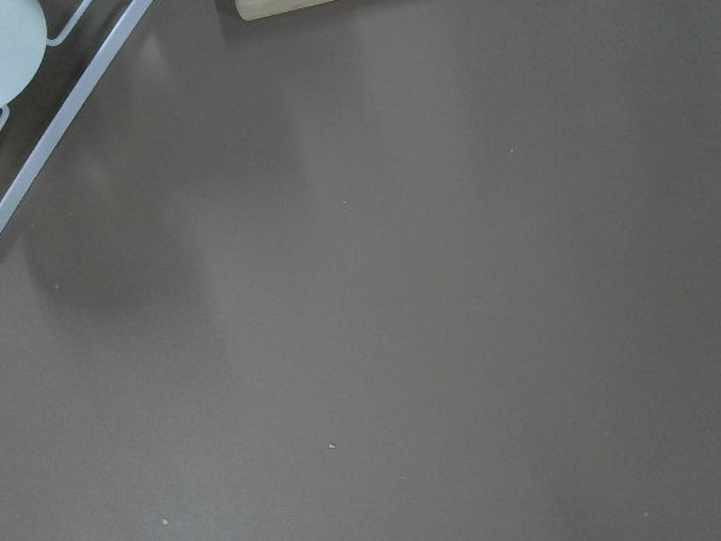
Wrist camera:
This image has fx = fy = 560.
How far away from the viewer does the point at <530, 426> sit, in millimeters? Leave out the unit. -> 326
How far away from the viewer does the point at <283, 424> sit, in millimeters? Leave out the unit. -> 327
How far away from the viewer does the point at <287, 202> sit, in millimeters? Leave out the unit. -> 323
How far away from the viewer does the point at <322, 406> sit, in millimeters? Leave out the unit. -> 327
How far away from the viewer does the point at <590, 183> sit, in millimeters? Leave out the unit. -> 321
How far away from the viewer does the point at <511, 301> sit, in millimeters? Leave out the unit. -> 324
